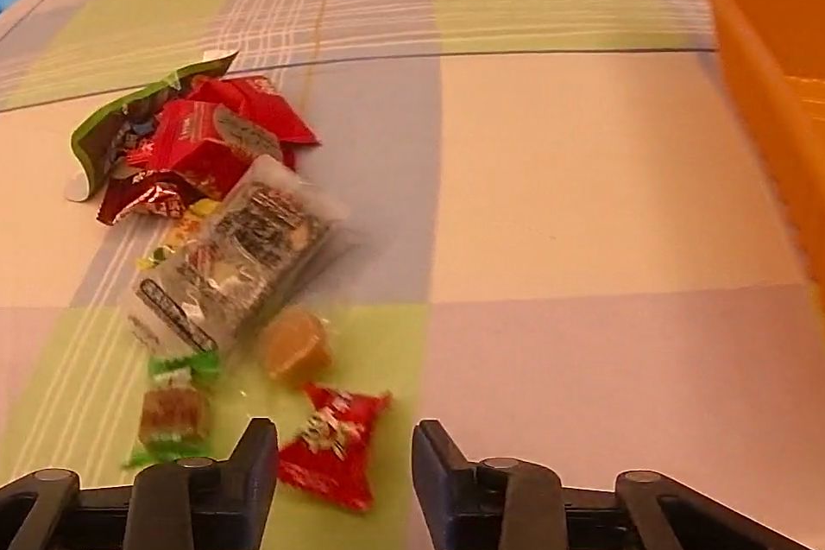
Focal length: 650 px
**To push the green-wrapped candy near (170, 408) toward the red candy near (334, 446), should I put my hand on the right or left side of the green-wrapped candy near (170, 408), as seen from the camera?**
left

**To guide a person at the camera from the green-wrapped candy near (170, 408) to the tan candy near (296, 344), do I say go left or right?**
right

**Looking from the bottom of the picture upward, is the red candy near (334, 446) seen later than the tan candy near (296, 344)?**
no

